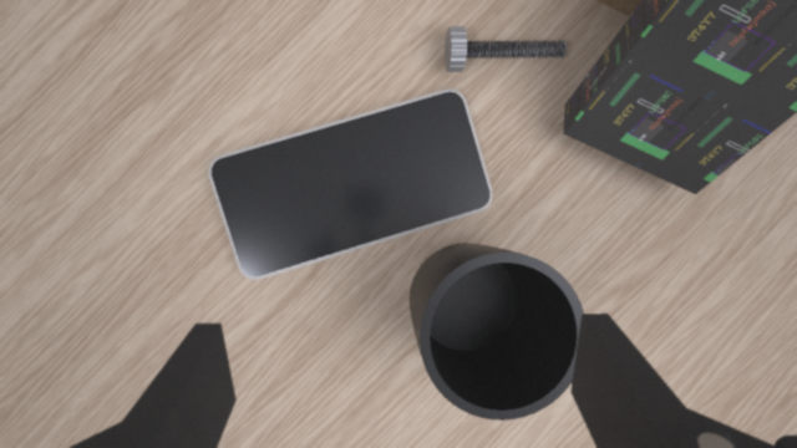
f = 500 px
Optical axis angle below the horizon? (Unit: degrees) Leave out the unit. 86
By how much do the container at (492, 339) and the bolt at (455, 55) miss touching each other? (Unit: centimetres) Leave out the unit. 10
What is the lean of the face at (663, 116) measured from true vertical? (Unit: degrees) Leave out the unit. 42
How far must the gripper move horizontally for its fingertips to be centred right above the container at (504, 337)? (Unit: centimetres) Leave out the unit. 5
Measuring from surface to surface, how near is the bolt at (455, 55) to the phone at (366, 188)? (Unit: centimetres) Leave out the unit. 1
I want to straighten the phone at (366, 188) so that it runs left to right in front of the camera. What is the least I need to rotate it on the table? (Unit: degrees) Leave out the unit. 17
